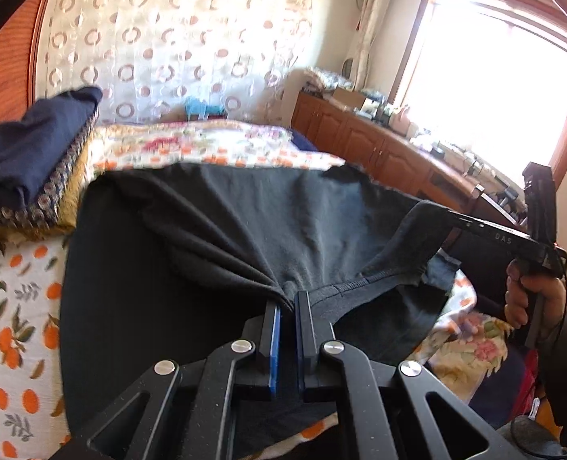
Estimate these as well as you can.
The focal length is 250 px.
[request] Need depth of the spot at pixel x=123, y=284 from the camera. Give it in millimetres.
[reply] 181 mm.
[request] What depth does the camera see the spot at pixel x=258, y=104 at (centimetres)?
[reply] 193.5 cm.
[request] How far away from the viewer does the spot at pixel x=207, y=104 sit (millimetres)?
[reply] 1760 mm.
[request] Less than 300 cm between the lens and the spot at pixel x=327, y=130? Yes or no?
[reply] Yes.
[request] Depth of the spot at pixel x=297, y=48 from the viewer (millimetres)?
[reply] 1733 mm.
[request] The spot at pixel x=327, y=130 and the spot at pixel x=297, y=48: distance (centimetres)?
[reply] 81.3 cm.
